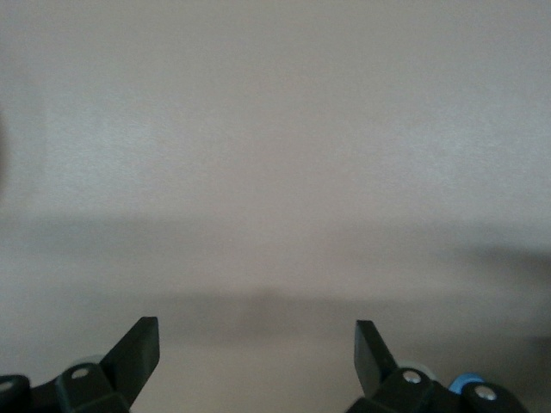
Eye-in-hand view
| the spot at <287, 115> range from camera (inches) | 9.7 |
| 3D distance between the spot at <37, 17> and the spot at <101, 43> (inches) | 2.0 |
| line length the spot at <138, 375> to the spot at <9, 169> (inches) | 8.7 |
| closest to lens, the spot at <138, 375> or the spot at <37, 17> | spot at <138, 375> |
| the spot at <9, 169> depth (inches) | 10.0 |
